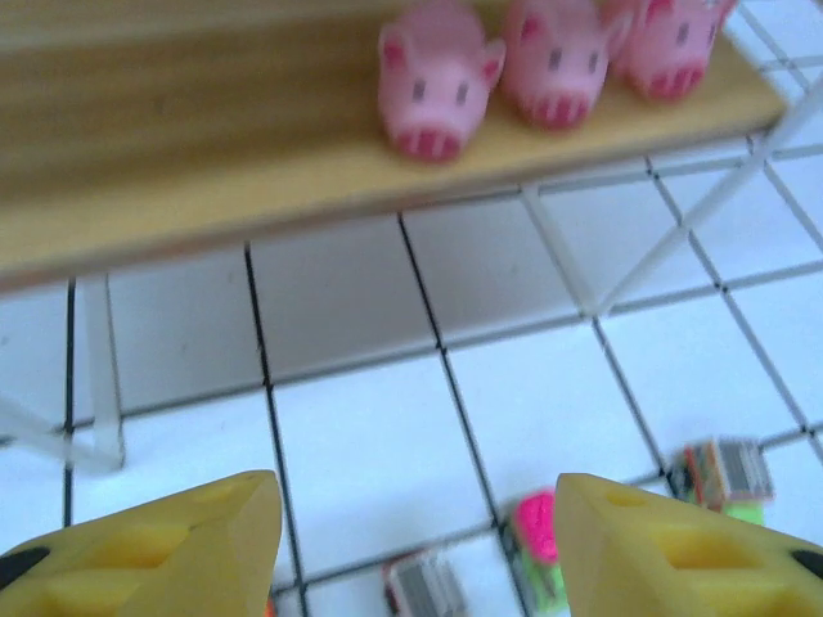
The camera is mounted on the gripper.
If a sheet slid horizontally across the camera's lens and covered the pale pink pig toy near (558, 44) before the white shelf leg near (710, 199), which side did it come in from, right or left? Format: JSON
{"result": "left"}

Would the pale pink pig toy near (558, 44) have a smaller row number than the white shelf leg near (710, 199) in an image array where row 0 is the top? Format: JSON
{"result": "yes"}

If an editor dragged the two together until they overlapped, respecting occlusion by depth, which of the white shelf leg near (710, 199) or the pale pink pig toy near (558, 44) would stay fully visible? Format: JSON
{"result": "the pale pink pig toy"}

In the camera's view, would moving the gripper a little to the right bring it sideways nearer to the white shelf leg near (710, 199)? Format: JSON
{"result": "yes"}

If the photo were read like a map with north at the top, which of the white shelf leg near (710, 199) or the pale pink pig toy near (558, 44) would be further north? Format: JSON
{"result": "the pale pink pig toy"}

